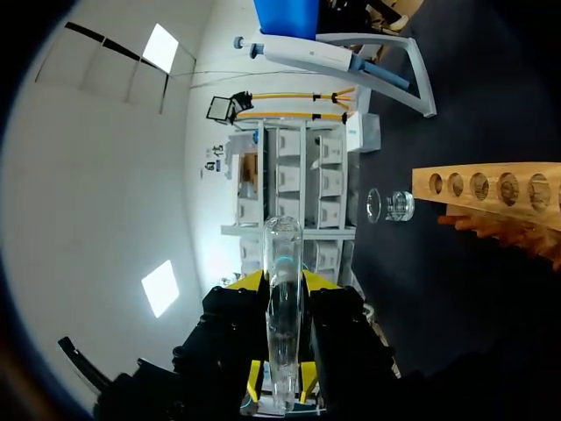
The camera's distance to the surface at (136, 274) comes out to 1.4 metres.
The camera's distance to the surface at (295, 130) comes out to 1.9 metres.
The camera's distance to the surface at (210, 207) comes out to 2.5 metres.
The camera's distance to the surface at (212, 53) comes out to 2.1 metres.
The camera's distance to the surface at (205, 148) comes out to 2.3 metres.
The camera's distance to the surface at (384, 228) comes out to 0.4 metres.
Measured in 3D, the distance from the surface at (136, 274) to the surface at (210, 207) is 1.4 metres.
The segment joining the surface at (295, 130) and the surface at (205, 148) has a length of 1.3 metres.
